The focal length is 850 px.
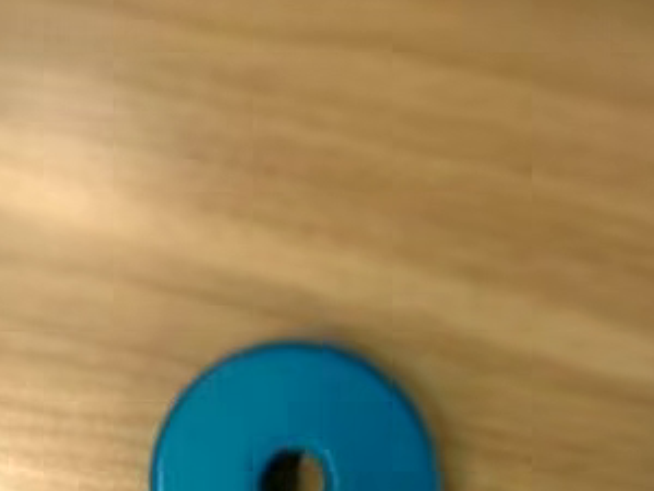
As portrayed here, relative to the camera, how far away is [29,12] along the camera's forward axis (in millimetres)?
229

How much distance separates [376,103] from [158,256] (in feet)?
0.226

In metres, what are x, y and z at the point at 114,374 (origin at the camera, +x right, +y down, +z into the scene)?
(-0.053, 0.032, 0.208)

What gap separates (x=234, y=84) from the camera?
0.225 meters

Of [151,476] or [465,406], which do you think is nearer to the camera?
[151,476]

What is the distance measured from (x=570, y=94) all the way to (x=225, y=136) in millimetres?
89

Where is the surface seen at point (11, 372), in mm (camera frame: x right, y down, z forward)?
(-80, 32, 207)

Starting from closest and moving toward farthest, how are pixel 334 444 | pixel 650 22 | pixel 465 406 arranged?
pixel 334 444 → pixel 465 406 → pixel 650 22

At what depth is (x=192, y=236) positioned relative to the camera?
8.50 inches

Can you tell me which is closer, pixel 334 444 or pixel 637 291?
pixel 334 444

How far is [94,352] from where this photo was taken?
0.209m

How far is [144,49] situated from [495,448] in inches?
5.39

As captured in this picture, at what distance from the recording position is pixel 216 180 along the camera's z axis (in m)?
0.219

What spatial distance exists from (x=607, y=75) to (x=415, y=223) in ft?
0.206

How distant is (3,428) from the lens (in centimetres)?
20.4

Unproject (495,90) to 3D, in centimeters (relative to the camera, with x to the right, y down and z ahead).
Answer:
(4.3, -3.9, 22.6)

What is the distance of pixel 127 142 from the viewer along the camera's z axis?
22.1cm

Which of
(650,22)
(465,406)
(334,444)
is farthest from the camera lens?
(650,22)

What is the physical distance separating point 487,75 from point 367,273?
61 millimetres

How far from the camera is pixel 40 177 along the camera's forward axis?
0.718 feet

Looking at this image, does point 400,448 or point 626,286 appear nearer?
point 400,448

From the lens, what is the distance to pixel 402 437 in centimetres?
18.7

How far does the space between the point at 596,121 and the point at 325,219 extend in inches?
2.87
